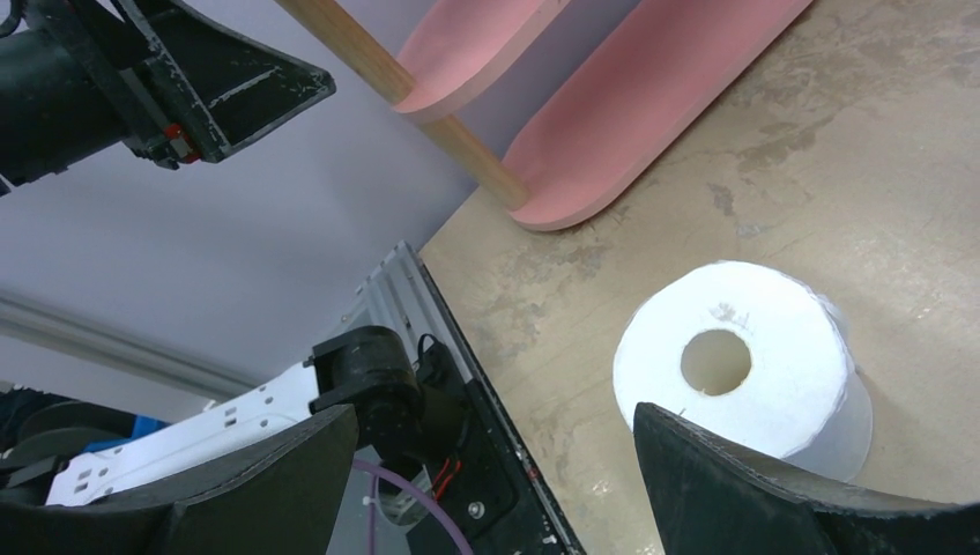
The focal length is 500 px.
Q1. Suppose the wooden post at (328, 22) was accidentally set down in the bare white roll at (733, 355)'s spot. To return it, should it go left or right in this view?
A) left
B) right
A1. A) left

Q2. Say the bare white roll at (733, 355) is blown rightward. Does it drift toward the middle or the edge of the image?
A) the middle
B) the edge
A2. B) the edge

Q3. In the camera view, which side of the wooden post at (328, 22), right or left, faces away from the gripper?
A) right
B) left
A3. B) left

